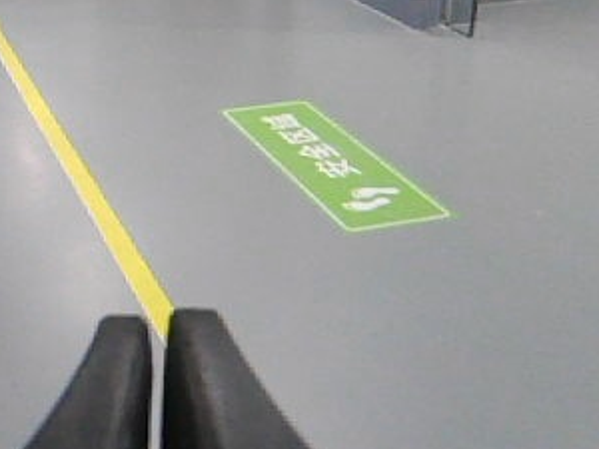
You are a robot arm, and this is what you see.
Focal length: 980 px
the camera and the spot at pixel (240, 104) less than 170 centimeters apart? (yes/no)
no
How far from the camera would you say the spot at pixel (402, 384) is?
171 centimeters
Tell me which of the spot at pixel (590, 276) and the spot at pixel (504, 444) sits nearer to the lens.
the spot at pixel (504, 444)
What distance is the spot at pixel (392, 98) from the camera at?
293 centimeters
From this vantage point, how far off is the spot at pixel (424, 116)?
281 centimeters
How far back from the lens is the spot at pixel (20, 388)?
160 centimeters
